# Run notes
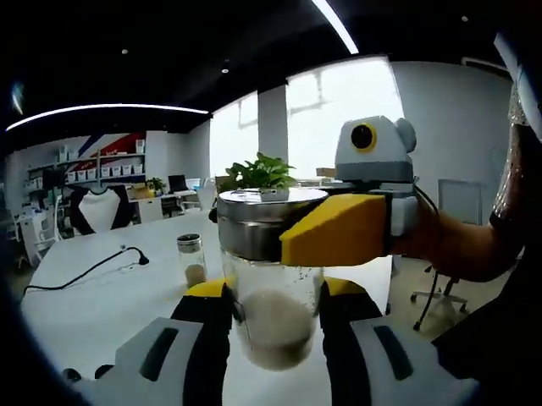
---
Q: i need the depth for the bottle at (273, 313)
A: 2.8 inches
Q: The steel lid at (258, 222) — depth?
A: 2.5 inches
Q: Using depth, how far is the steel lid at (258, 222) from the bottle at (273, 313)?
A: 1.8 inches
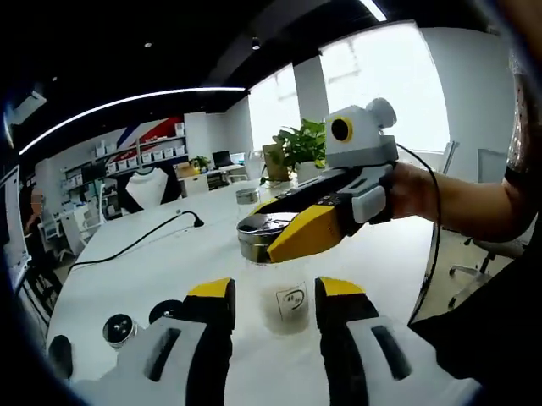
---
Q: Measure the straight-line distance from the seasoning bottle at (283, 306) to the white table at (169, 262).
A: 13.0 inches
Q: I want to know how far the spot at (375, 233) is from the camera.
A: 14.9 inches
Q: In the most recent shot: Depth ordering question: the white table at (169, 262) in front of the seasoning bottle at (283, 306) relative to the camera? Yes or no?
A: no
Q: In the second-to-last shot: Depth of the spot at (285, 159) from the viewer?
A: 107.1 inches
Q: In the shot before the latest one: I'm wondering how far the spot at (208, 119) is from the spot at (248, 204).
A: 187.2 inches
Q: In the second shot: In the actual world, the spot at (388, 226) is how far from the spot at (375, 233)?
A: 2.2 inches
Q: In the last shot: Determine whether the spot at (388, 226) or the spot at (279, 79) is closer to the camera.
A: the spot at (388, 226)
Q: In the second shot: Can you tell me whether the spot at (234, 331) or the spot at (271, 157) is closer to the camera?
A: the spot at (234, 331)
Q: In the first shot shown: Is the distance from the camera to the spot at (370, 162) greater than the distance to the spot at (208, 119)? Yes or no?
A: no
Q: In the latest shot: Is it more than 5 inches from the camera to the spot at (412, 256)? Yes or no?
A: yes
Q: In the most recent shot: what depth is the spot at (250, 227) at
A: 4.9 inches
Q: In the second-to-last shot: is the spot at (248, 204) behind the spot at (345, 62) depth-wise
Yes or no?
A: no
